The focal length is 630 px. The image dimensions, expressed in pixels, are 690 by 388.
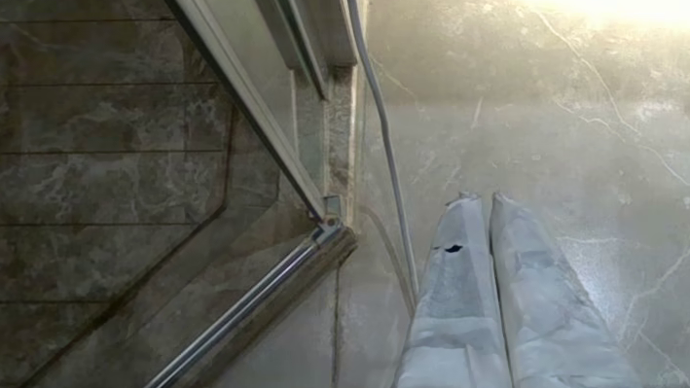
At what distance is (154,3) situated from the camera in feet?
2.248

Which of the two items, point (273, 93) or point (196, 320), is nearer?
point (273, 93)

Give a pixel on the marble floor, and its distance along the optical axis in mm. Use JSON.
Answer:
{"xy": [683, 209], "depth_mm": 561}

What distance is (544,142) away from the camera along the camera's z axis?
0.598 meters

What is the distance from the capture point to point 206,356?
21.24 inches

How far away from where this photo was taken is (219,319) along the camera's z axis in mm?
546

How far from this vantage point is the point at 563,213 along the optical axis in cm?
57.4

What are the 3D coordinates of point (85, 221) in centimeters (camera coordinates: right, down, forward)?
(-23.5, 2.6, 60.9)

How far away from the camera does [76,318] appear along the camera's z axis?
1.892 feet

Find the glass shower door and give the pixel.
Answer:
[236,53]

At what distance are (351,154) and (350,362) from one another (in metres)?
0.189

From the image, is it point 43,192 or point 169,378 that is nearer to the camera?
point 169,378

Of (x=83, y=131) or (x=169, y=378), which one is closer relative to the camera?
(x=169, y=378)

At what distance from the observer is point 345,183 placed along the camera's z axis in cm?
57.8

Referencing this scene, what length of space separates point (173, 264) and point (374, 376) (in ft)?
0.675

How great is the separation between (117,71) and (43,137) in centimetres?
9.4

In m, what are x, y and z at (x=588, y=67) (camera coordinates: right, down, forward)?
(0.242, -0.127, 0.617)

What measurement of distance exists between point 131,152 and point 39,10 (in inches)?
7.58

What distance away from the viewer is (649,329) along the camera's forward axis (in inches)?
20.78

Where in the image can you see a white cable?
[379,101]
